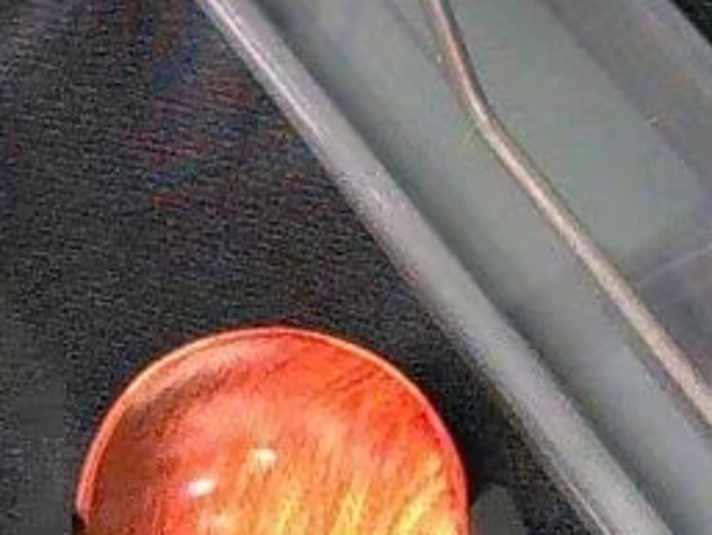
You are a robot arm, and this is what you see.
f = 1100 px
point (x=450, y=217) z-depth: 198 millimetres
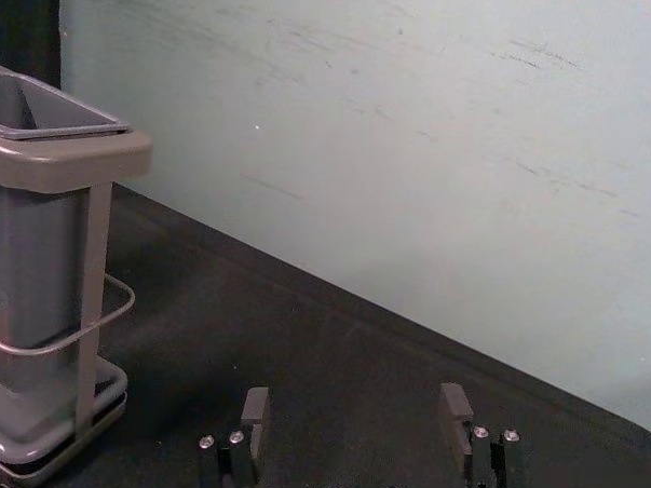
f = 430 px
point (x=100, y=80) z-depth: 793 millimetres
